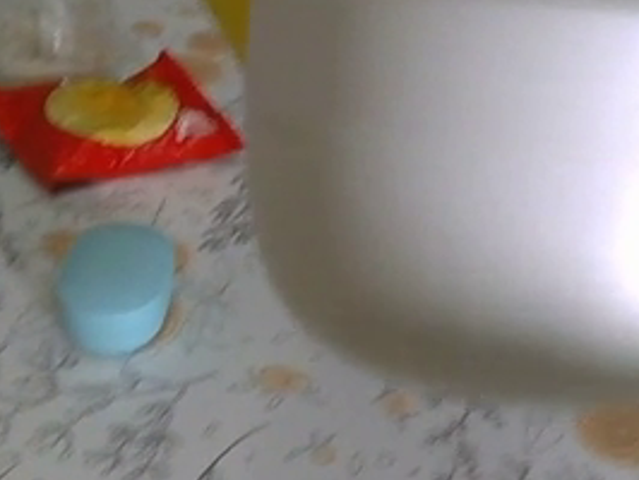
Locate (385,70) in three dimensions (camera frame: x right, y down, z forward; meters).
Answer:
(0.004, -0.009, 0.050)

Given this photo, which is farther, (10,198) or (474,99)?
(10,198)

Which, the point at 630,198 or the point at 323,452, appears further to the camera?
the point at 323,452

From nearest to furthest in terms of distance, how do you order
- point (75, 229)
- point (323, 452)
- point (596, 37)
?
point (596, 37) → point (323, 452) → point (75, 229)

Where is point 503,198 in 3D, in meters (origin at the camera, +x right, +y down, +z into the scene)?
(0.010, -0.002, 0.048)

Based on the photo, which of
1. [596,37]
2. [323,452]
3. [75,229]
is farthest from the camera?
[75,229]

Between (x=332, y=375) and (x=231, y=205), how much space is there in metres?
0.12

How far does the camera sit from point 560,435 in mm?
354

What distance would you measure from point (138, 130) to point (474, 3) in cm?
43.1

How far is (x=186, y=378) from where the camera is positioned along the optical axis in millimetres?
363

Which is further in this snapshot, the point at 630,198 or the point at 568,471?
the point at 568,471

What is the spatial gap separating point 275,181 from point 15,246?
15.12 inches

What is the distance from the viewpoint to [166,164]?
47.3 centimetres

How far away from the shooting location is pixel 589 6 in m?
0.05

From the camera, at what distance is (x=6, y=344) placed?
1.216 ft

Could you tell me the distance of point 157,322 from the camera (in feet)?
1.23

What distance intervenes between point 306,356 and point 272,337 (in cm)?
1.7

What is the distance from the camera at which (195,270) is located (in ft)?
1.37

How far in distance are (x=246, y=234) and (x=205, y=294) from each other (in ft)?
0.16

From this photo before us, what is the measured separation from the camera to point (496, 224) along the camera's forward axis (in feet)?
0.16

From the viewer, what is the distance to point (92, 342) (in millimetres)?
366

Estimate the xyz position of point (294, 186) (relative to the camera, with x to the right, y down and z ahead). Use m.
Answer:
(-0.001, -0.003, 0.056)
